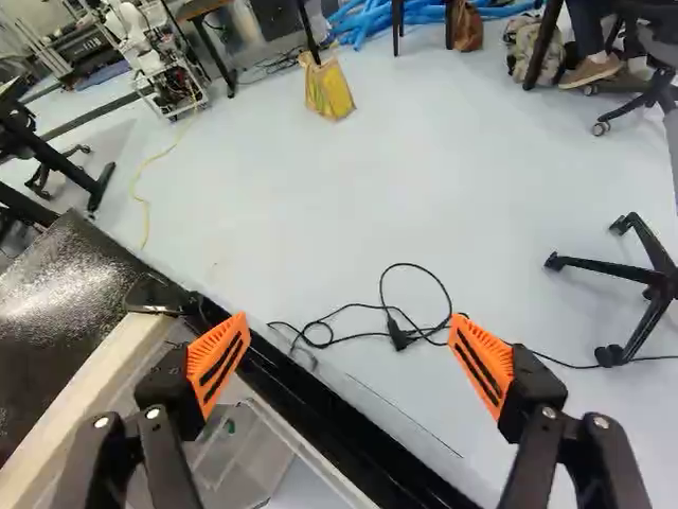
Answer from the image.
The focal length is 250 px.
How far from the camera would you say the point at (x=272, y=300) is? 47.9in
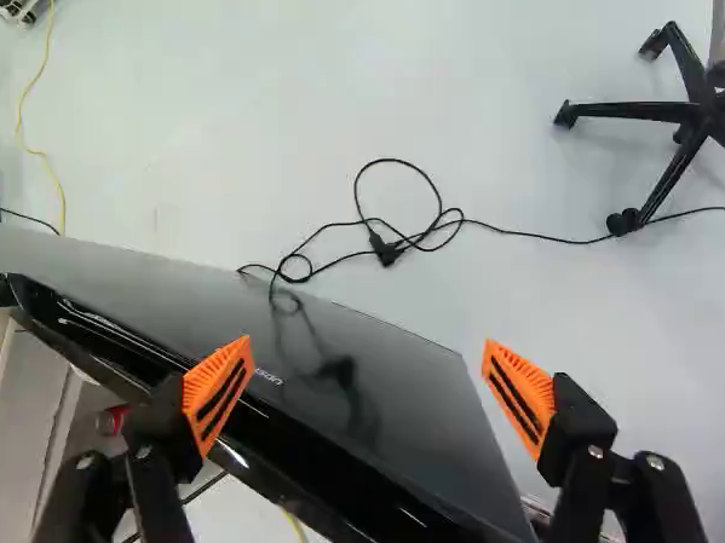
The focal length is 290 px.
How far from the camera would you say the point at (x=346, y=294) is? 39.9in
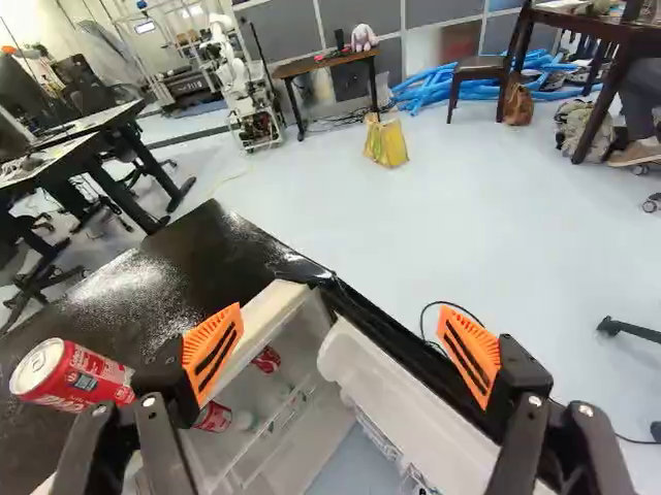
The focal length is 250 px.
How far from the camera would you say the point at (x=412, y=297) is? 48.0in
